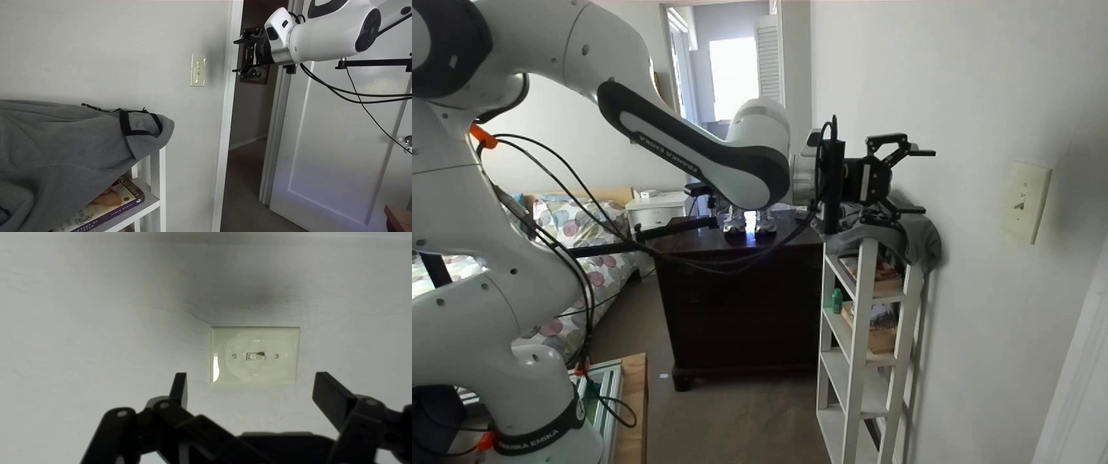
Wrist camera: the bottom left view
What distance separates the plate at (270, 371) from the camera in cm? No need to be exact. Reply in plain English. In camera coordinates, the plate at (270, 371) has a depth of 33 cm.
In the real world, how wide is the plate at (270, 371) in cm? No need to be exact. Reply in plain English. The span of the plate at (270, 371) from edge to edge is 8 cm.
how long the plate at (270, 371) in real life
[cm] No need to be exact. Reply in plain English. Judging from the image, the plate at (270, 371) is about 12 cm long.
